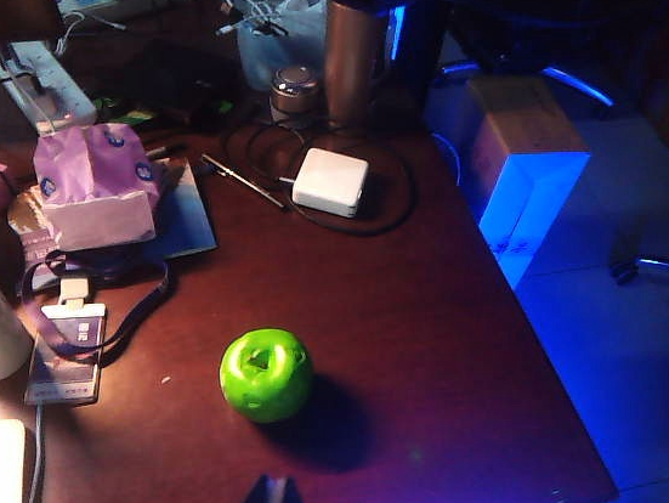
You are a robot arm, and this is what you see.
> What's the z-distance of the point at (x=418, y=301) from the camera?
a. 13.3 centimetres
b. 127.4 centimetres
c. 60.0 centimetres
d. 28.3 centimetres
c.
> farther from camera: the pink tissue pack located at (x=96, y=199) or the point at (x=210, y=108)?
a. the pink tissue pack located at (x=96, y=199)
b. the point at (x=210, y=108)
b.
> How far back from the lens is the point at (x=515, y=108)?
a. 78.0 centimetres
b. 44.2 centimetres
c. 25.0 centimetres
a.
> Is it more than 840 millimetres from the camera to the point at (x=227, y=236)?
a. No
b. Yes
a.
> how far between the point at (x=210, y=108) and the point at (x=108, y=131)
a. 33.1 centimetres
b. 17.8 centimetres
b.
